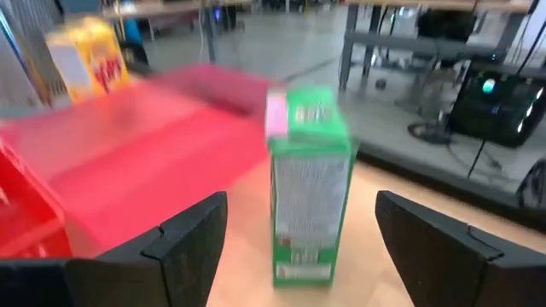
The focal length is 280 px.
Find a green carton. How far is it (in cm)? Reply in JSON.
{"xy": [310, 144], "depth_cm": 13.0}
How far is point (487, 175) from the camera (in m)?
1.646
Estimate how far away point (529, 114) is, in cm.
177.3
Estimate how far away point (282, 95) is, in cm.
17.1
